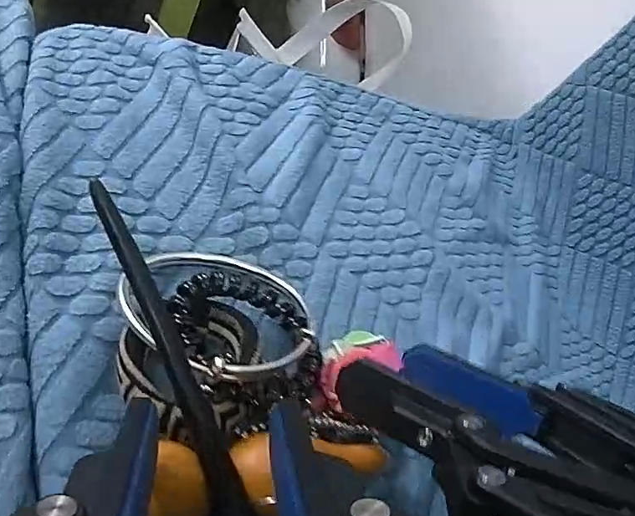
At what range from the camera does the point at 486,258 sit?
11.94 inches

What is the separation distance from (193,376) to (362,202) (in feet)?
0.502

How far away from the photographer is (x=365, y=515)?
0.259ft

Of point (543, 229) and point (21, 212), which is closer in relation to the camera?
point (21, 212)

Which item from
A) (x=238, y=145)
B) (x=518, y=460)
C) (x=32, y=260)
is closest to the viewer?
(x=518, y=460)

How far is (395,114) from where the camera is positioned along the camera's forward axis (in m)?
0.333

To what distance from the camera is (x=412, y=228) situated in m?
0.269

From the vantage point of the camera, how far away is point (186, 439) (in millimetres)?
132

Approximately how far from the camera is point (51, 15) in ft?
1.936

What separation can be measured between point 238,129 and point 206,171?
3.6 cm

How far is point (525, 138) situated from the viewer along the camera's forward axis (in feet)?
1.278

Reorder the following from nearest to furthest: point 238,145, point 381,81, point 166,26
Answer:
point 238,145, point 381,81, point 166,26

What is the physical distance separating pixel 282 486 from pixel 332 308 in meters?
0.122

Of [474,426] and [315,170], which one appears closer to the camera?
[474,426]

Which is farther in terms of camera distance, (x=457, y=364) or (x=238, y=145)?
(x=238, y=145)

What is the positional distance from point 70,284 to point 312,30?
1.462 feet

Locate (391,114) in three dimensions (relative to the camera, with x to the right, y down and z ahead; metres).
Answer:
(0.051, -0.094, 0.330)

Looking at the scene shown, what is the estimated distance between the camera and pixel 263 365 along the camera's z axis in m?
0.147

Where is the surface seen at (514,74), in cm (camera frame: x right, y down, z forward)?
(21.7, -19.2, 49.7)

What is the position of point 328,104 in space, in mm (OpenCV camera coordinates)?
(9, -90, 294)

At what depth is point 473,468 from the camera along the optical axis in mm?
111

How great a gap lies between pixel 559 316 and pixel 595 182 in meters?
0.106

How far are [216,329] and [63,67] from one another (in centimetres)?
14.4
